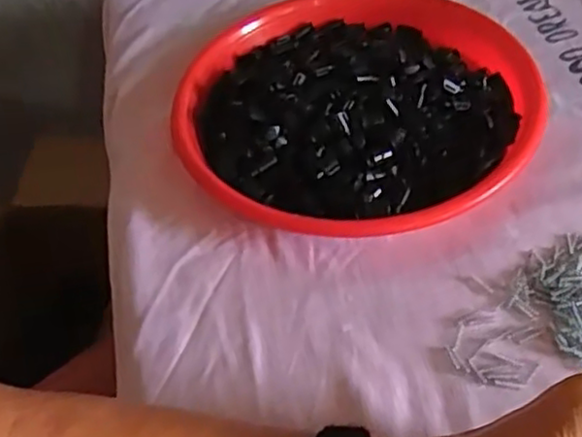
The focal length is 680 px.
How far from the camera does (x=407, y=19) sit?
54.7 centimetres

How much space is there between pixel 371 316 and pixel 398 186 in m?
0.08

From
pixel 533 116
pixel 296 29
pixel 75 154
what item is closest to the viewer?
pixel 533 116

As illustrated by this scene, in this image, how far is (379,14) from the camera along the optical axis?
0.55 meters

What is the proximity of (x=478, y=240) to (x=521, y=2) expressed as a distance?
26.2cm

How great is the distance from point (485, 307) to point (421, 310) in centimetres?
3.6

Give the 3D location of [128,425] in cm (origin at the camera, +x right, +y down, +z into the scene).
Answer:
(-6.9, 8.8, 30.5)

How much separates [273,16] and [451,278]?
10.75 inches

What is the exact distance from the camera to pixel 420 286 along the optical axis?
1.308 feet

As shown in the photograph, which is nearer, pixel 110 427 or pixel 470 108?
pixel 110 427

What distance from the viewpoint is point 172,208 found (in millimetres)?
462

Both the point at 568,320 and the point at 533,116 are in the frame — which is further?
the point at 533,116

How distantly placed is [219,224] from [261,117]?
76 millimetres

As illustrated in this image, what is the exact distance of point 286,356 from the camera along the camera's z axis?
1.249 ft

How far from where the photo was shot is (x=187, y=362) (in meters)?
0.39

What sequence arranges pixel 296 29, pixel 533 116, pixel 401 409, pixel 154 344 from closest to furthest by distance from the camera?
1. pixel 401 409
2. pixel 154 344
3. pixel 533 116
4. pixel 296 29

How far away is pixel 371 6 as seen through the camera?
21.76 inches

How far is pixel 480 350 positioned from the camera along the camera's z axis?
0.37 metres

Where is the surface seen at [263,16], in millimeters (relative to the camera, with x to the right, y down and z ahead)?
(-22, -163, 550)

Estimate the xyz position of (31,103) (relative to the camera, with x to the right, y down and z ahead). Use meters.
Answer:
(-0.341, -0.153, 0.932)

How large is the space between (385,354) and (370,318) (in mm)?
25

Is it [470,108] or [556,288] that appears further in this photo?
[470,108]

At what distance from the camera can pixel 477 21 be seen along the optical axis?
20.14 inches
